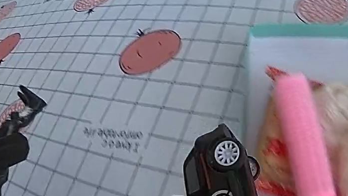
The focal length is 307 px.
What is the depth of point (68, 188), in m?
0.258
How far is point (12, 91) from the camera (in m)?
0.340
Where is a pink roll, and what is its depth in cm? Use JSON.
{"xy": [308, 160], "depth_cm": 17.5}
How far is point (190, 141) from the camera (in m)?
0.262
